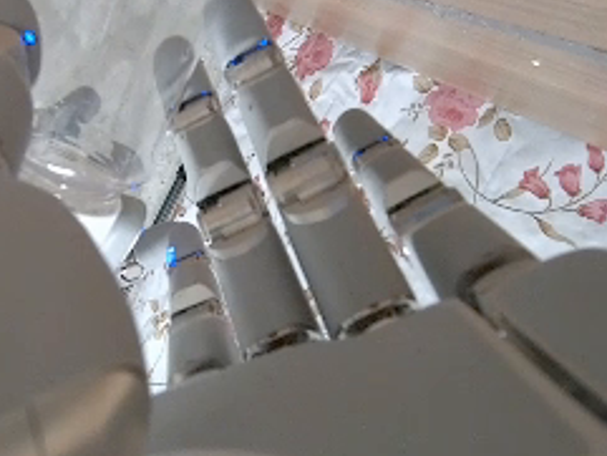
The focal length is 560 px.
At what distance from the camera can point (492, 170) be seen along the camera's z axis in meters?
0.602

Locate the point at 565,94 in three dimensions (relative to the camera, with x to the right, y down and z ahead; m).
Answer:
(0.157, -0.078, 0.399)

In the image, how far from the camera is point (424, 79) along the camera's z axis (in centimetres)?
66.0

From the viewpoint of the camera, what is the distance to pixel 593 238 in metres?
0.542

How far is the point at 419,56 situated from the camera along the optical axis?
543 millimetres

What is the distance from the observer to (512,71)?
1.372 ft

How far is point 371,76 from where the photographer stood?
2.297ft

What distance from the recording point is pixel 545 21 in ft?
0.922

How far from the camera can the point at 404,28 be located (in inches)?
17.65

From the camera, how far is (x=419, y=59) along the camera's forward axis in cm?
55.8
